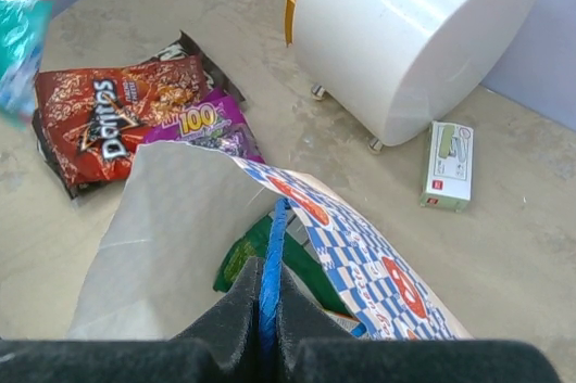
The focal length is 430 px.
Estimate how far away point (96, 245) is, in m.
0.567
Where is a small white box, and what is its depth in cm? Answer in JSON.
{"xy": [448, 173], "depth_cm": 54.3}
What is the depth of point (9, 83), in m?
0.263
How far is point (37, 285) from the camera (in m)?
0.549
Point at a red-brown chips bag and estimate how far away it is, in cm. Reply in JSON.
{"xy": [98, 113], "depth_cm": 58.5}
